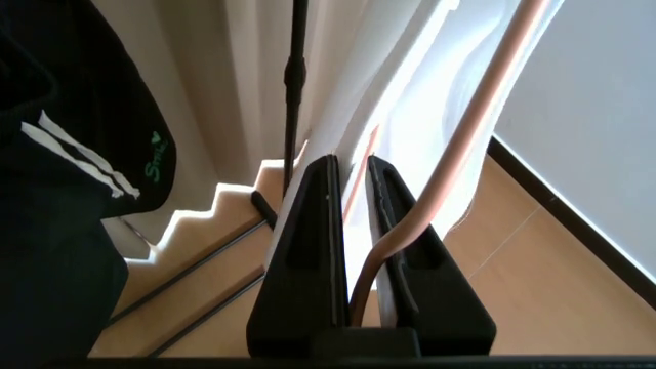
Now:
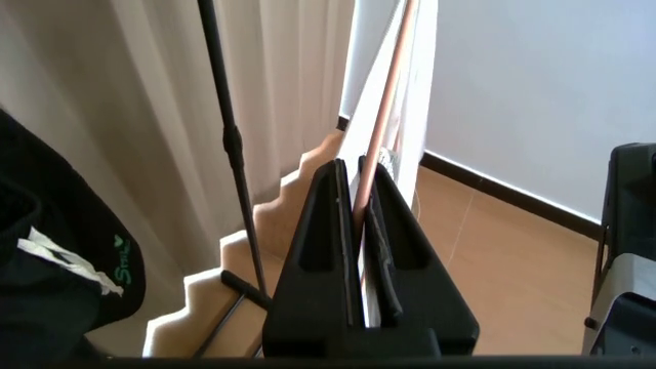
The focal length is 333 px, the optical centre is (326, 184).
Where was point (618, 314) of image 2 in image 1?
out of view
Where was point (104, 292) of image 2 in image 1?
[114, 194]
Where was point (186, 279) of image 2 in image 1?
[219, 185]
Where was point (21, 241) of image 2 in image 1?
[25, 125]
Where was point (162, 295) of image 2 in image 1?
[192, 192]
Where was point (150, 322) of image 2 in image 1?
[177, 211]
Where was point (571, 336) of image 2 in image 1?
out of view
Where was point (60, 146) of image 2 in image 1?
[125, 20]
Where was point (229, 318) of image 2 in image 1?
[246, 235]
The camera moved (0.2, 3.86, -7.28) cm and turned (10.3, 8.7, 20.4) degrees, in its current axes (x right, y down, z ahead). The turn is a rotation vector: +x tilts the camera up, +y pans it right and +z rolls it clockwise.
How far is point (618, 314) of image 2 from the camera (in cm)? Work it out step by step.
Same point in image 1: out of view, so can't triangulate
Estimated depth ≈ 32.7 cm
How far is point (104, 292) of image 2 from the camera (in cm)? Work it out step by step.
Same point in image 1: (114, 194)
Lens distortion: small
Corrected for the turn = (114, 194) rotated by (-10.3, -8.7, -20.4) degrees = (55, 355)
Shift in y = 355 - 292 = 63 px
Pixels from centre = 355 - 184 = 171 px
Depth = (focal length · move down - pixels from centre · move ahead) / shift = (333 · 3.86 - 171 · (-7.28)) / 63 = (1285.38 - (-1244.88)) / 63 = 2530.26 / 63 = 40.2 cm
